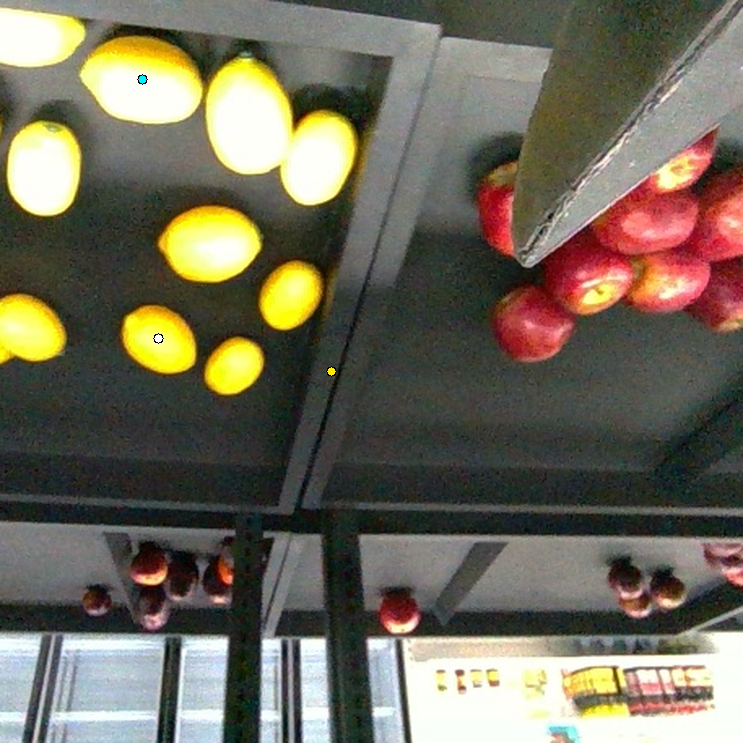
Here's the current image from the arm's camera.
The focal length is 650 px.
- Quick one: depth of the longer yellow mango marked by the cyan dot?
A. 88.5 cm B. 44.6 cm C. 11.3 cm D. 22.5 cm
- B
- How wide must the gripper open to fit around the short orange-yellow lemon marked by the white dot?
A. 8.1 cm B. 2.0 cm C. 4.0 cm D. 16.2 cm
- A
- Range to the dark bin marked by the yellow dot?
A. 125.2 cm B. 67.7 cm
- B
